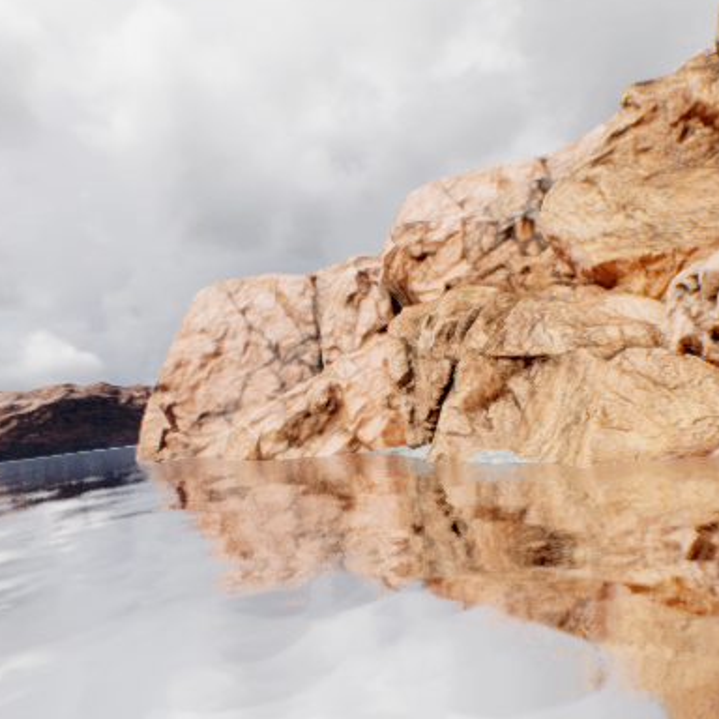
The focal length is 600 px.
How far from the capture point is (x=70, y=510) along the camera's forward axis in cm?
4163

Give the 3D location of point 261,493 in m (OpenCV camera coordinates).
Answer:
(-6.89, 9.39, 40.49)

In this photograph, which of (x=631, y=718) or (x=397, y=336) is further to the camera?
(x=397, y=336)

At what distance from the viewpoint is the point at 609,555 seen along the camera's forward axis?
19.7 m

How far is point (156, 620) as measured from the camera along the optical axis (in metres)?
16.9

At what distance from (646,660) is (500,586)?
18.0ft

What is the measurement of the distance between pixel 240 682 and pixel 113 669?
368 centimetres

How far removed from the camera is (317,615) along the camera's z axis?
642 inches

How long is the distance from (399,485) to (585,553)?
1859cm

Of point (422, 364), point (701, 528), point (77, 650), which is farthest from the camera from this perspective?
point (422, 364)

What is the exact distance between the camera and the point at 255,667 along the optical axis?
1333 centimetres

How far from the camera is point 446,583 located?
59.7 feet

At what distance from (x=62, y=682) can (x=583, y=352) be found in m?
41.9

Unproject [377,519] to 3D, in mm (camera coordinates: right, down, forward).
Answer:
(814, 7833, 28515)

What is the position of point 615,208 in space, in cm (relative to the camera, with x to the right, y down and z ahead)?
(2081, -1207, 5260)

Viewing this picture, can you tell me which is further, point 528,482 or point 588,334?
point 588,334

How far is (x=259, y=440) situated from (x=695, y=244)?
44.4m

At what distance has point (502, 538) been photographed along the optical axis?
23.0 m

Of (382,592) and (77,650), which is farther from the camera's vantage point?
(382,592)

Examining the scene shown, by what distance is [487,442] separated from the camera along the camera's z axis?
47.5 metres

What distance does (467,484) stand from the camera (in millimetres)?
36217

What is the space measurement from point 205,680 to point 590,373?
125 ft

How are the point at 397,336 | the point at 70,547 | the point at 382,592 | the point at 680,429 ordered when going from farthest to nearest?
1. the point at 397,336
2. the point at 680,429
3. the point at 70,547
4. the point at 382,592
